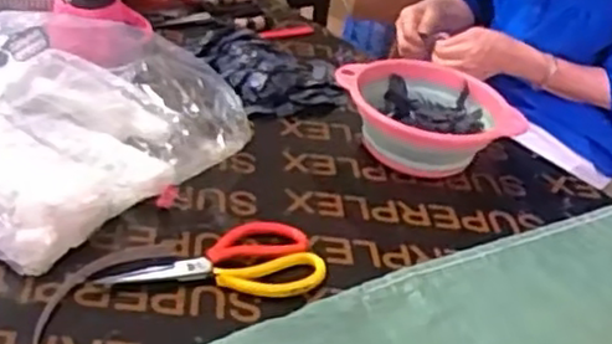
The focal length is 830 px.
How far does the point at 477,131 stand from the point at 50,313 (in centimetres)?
52.0

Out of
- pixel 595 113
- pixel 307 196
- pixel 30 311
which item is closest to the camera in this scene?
pixel 30 311

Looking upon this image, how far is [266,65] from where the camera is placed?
107.1 centimetres

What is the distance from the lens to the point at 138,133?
88.8cm

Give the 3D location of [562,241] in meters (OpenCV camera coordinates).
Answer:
(0.277, 0.075, 0.916)

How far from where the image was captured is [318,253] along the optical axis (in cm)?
82.4

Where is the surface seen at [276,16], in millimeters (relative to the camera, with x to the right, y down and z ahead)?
(-47, -246, 1303)

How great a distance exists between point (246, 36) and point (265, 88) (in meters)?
0.097

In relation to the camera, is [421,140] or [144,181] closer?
[144,181]

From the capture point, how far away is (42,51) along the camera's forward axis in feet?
2.933

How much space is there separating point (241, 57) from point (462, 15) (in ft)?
1.648

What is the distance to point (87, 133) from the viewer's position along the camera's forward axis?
0.866 meters

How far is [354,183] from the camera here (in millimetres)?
977

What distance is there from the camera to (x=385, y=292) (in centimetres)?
79.0

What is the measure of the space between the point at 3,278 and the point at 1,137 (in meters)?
0.151

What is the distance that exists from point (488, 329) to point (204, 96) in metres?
0.403

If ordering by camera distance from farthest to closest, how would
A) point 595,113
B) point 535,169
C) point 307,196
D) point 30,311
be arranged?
point 595,113 → point 535,169 → point 307,196 → point 30,311

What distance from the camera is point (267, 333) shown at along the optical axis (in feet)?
2.227

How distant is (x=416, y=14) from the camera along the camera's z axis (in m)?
1.254

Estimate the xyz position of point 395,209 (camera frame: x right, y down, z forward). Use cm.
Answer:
(9.8, 4.1, 92.2)

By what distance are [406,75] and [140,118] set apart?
0.354 meters

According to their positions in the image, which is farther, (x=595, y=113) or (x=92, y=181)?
(x=595, y=113)

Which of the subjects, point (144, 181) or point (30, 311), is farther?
point (144, 181)
